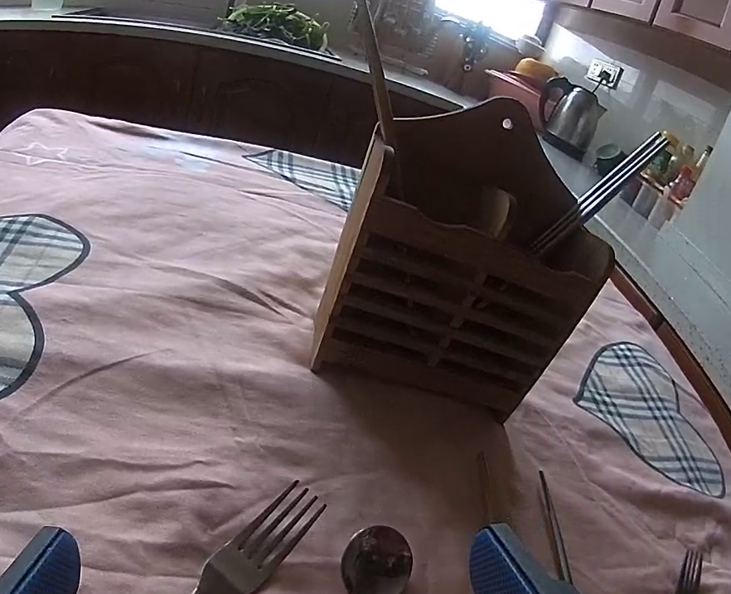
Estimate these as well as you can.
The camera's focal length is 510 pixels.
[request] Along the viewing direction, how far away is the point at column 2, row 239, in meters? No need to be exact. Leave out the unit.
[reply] 0.29
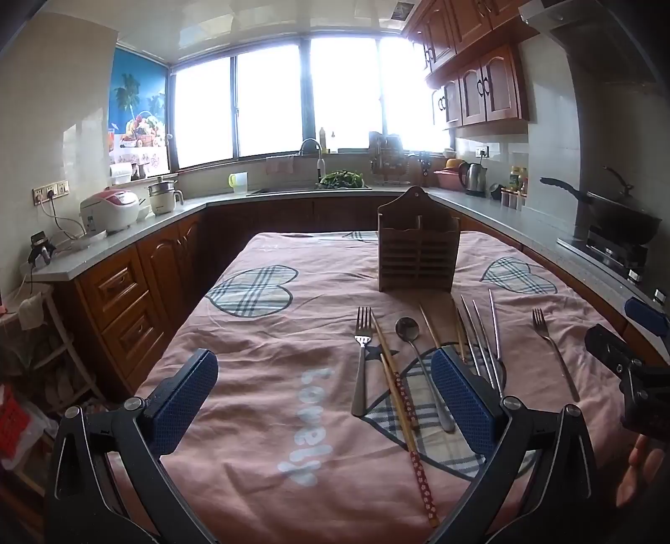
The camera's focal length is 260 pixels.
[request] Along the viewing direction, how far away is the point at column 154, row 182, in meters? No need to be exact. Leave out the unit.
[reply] 1.68
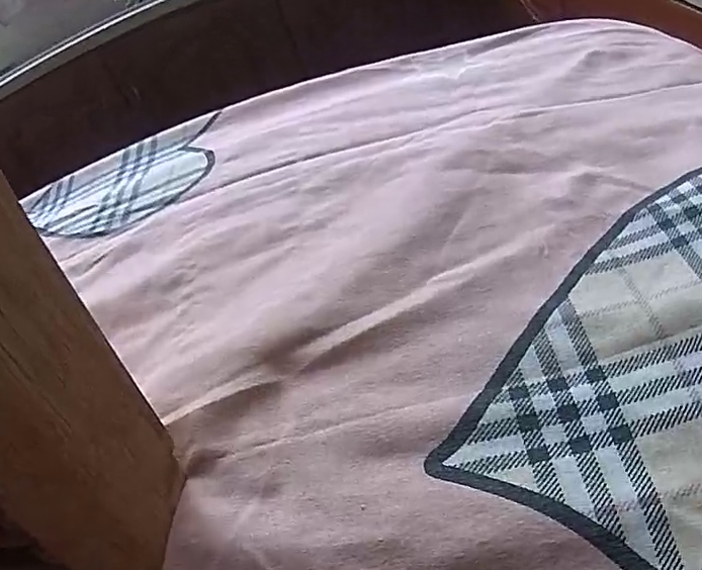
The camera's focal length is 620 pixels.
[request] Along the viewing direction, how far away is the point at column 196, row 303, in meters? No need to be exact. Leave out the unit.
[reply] 0.26
